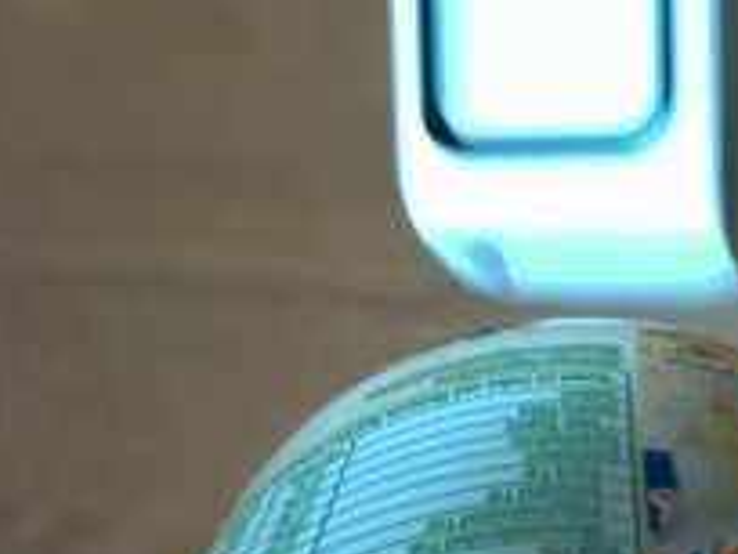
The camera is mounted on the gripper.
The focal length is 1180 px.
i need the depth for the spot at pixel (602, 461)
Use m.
0.080 meters
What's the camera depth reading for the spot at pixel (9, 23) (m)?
0.510 meters
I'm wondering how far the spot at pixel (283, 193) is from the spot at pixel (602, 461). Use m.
0.349 meters
